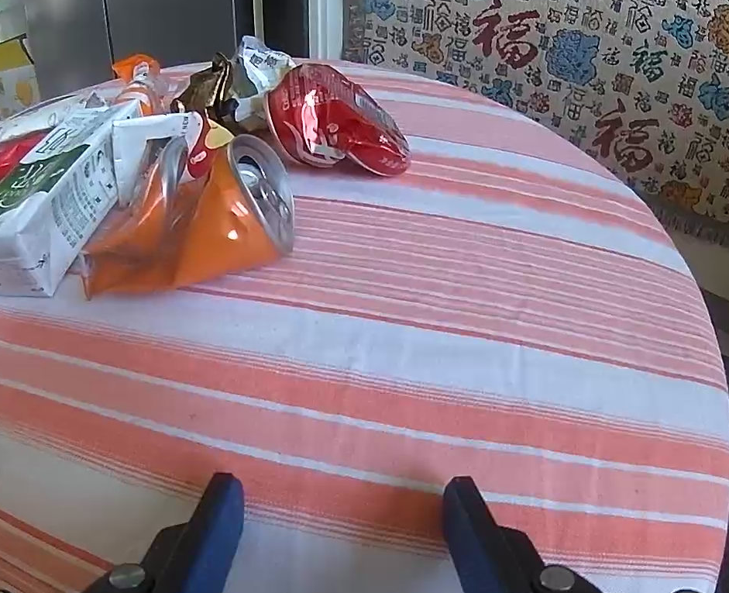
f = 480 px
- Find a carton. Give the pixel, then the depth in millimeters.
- (40, 212), 165 mm
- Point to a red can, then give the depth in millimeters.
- (335, 122), 243 mm
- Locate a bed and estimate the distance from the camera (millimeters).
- Bed not found
